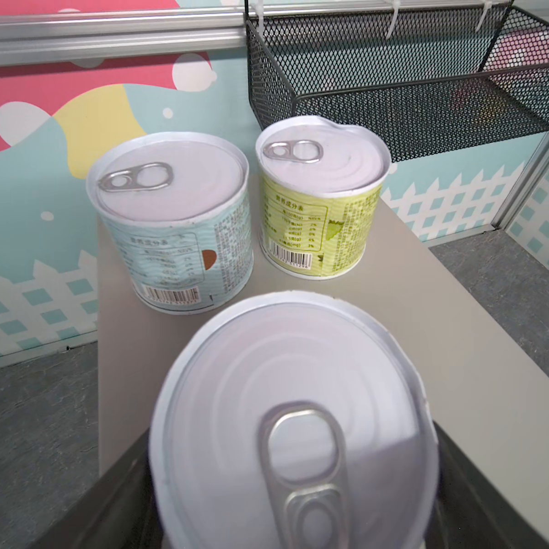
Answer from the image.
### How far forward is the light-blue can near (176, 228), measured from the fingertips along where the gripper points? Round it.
The light-blue can near (176, 228) is 6 centimeters ahead.

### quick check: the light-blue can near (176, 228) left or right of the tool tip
Looks like left.

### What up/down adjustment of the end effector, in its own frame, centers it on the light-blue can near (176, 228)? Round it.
Go 4 centimeters up.

